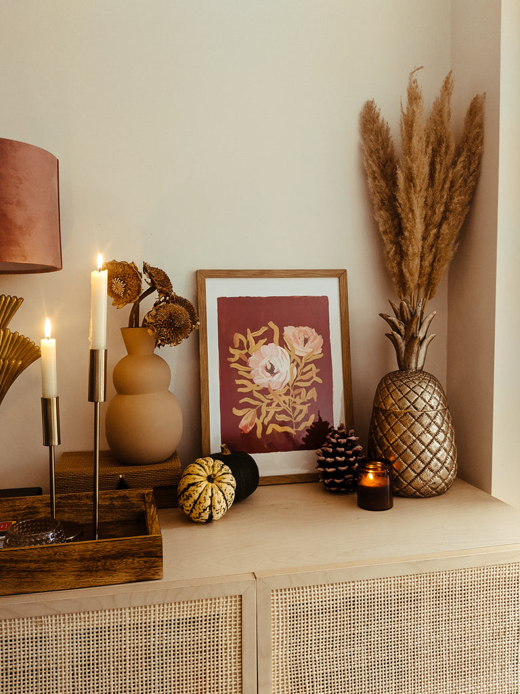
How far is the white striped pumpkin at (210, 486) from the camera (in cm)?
100.3
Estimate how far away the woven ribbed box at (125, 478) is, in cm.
108.0
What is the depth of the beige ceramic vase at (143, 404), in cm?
111.0
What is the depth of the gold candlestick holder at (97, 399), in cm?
78.9
